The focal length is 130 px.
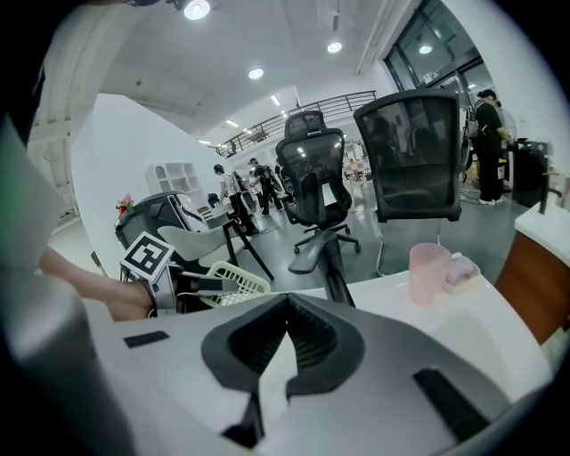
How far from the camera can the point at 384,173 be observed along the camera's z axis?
0.59 meters

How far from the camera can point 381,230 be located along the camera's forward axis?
2.599 ft

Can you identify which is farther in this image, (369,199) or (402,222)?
(369,199)

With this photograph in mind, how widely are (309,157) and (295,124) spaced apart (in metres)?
0.25

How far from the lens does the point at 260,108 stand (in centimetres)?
462.4

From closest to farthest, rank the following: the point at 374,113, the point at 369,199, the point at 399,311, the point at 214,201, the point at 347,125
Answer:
the point at 399,311
the point at 374,113
the point at 369,199
the point at 214,201
the point at 347,125

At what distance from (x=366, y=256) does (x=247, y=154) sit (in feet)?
20.07

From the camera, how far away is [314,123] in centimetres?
73.7

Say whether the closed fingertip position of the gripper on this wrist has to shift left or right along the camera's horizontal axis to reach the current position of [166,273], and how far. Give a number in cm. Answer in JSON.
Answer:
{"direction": "left", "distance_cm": 16.1}

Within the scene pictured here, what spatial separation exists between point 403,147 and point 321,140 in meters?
0.53

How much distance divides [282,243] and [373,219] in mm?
1227

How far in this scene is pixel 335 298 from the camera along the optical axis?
0.507 ft

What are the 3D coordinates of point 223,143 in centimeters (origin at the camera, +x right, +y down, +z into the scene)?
(-303.8, -388.3, 523.9)

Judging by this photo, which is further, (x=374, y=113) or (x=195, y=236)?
(x=195, y=236)

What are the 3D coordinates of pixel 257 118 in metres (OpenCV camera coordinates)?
(-1.374, -4.844, 4.865)

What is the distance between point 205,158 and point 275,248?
3272mm

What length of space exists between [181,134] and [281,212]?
3202 mm

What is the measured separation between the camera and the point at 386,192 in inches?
24.63

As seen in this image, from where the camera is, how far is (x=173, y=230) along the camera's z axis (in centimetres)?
59.9

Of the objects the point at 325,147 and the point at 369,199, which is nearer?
the point at 325,147

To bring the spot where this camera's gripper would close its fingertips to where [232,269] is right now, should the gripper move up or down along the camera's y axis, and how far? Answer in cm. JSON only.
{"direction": "down", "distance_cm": 2.9}

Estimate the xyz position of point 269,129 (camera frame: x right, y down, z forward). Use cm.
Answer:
(-84.8, -424.7, 500.8)

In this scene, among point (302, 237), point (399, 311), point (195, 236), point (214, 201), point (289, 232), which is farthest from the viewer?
point (214, 201)

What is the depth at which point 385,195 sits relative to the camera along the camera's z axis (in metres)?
0.63

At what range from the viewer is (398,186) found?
57.7 centimetres

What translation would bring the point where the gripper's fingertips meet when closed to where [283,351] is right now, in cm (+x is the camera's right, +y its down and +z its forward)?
(-0.4, 18.5, 9.9)

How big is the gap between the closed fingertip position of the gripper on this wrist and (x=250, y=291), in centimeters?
16.8
